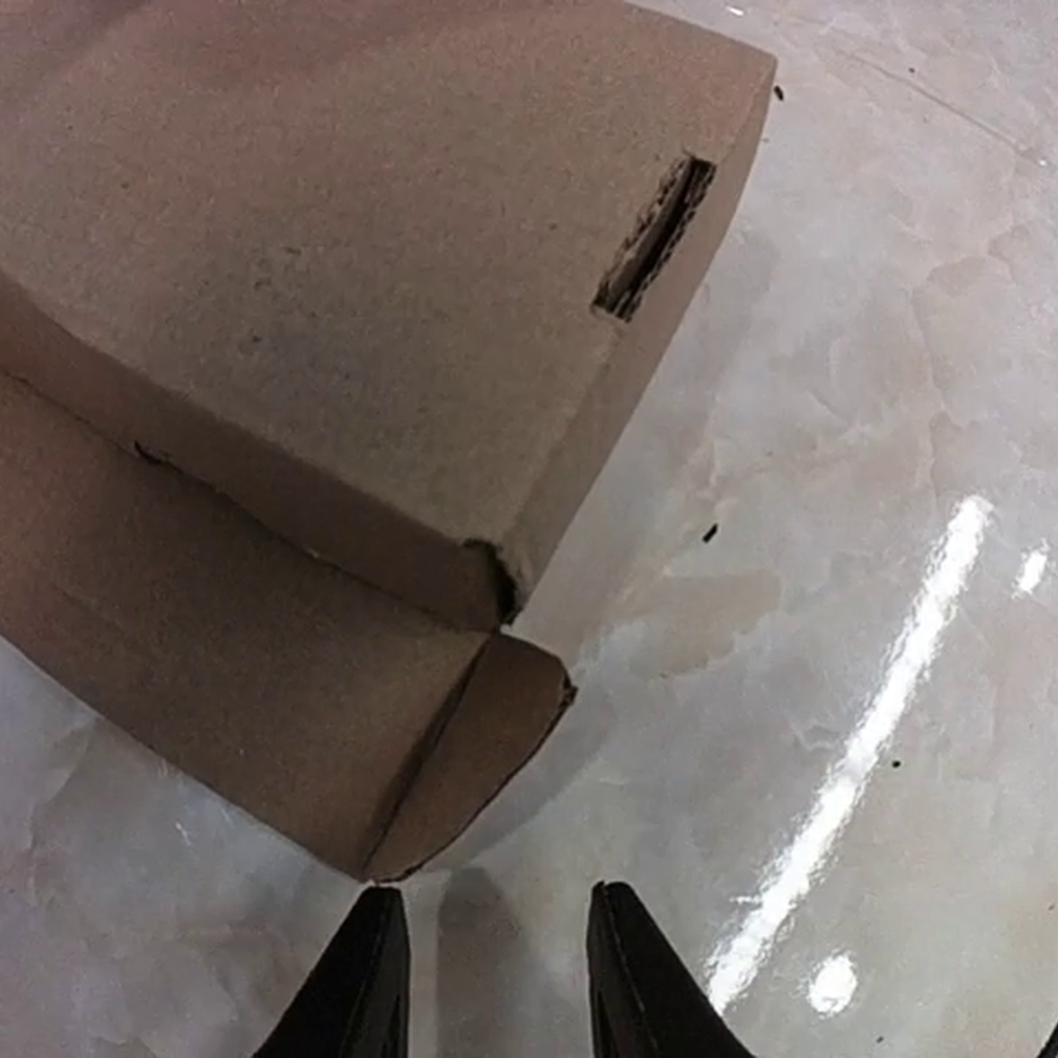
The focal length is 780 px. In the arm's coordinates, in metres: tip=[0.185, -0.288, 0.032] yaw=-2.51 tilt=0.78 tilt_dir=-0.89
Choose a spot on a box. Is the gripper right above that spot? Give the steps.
Box: at (362, 263)
Where the gripper would land: (503, 889)
Offset right in the picture ≈ -0.012 m
Offset up in the picture ≈ 0.080 m
Picture right, in the arm's axes = (cos(yaw), sin(yaw)) = (cos(-2.51), sin(-2.51)) = (-0.807, -0.590)
Picture up, in the arm's axes = (-sin(yaw), cos(yaw)) = (0.590, -0.807)
Move = offset right × picture right + offset up × picture up = -0.012 × (-0.807, -0.590) + 0.080 × (0.590, -0.807) = (0.057, -0.057) m
Target = tip + move = (0.185, -0.288) + (0.057, -0.057) = (0.242, -0.345) m
Length of the move = √(0.057² + (-0.057)²) = 0.081 m
Lined up (within 0.02 m)? 0.081 ≥ 0.02, so no
